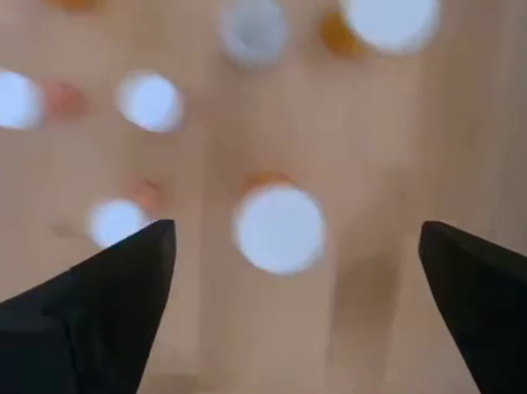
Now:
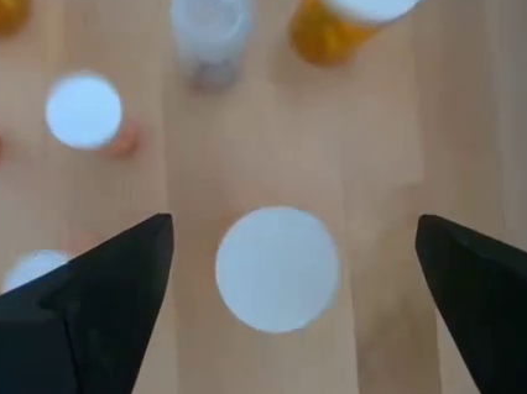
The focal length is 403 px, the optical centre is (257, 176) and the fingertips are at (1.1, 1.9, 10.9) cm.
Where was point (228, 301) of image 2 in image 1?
[242, 249]
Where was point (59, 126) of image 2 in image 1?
[126, 110]
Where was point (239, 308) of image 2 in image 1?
[249, 254]
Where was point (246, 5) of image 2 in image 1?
[283, 19]
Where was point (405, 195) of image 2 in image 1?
[396, 175]
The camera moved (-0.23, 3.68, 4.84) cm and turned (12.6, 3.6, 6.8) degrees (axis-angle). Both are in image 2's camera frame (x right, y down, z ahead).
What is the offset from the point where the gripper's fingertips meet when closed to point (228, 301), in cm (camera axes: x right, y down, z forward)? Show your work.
Same point in image 1: (242, 249)
Lens distortion: small
Without the rotation = (242, 249) rotated by (-12.6, -3.6, -6.8) degrees = (230, 349)
Parallax in y = 349 − 301 = 48 px
Pixels from centre = 349 − 176 = 173 px
Depth = (focal length × move down − pixels from centre × move ahead) / parallax = (403 × 3.68 − 173 × 4.84) / 48 = (1483.04 − 837.32) / 48 = 645.72 / 48 = 13.5 cm
Right of the camera = (x − centre x) × depth / focal length = (228 − 257) × 13.5 / 403 = -1.0 cm
Down from the camera = (y − centre y) × depth / focal length = (301 − 176) × 13.5 / 403 = 4.2 cm
Offset = (right, down, depth) − fingertips = (-1.0, 4.2, 13.5) − (1.1, 1.9, 10.9) = (-2.1, 2.3, 2.6) cm
Between the fingers? no
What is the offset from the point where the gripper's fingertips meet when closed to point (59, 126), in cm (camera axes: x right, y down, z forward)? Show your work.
Same point in image 1: (126, 110)
Lens distortion: small
Without the rotation = (126, 110) rotated by (-12.6, -3.6, -6.8) degrees = (97, 216)
Parallax in y = 216 − 126 = 90 px
Pixels from centre = 216 − 176 = 40 px
Depth = (focal length × move down − pixels from centre × move ahead) / parallax = (403 × 3.68 − 40 × 4.84) / 90 = (1483.04 − 193.6) / 90 = 1289.44 / 90 = 14.3 cm
Right of the camera = (x − centre x) × depth / focal length = (59 − 257) × 14.3 / 403 = -7.0 cm
Down from the camera = (y − centre y) × depth / focal length = (126 − 176) × 14.3 / 403 = -1.8 cm
Offset = (right, down, depth) − fingertips = (-7.0, -1.8, 14.3) − (1.1, 1.9, 10.9) = (-8.1, -3.7, 3.4) cm
Between the fingers? no
